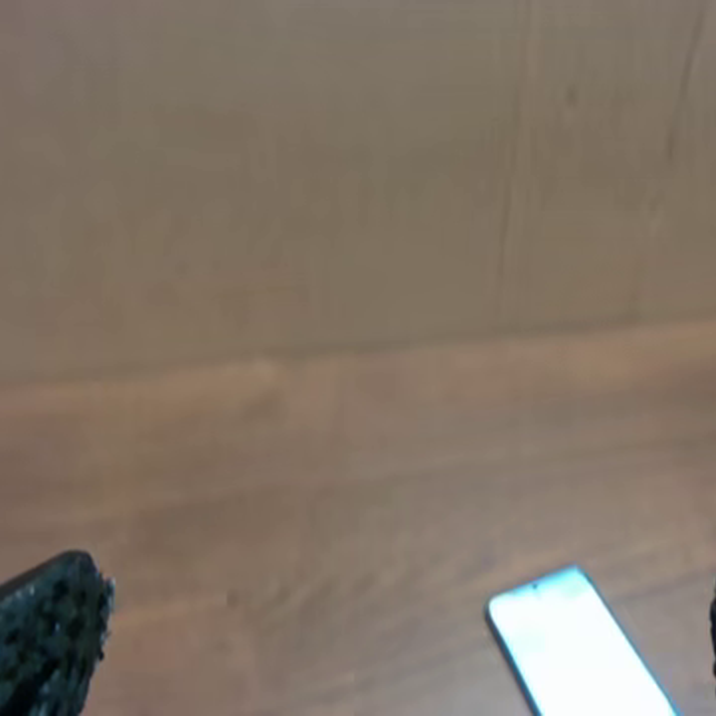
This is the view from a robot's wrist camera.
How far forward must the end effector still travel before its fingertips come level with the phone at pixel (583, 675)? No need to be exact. approximately 8 in
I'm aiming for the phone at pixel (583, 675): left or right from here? right
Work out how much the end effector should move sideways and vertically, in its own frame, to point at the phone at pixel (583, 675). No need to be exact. right 4 in; down 11 in
